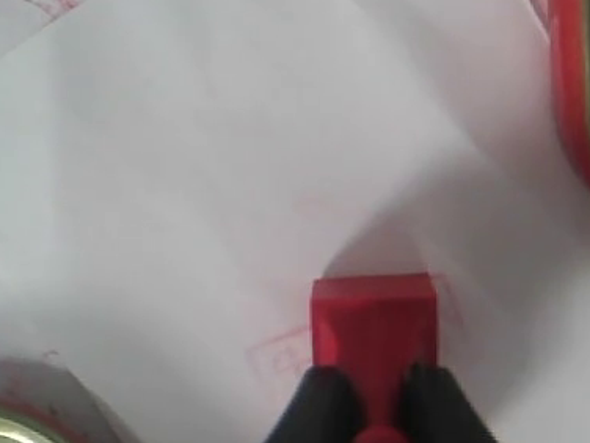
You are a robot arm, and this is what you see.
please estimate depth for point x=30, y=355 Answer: around 12.7 cm
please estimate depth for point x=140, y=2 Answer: around 11.5 cm
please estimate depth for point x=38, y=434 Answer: around 12.5 cm
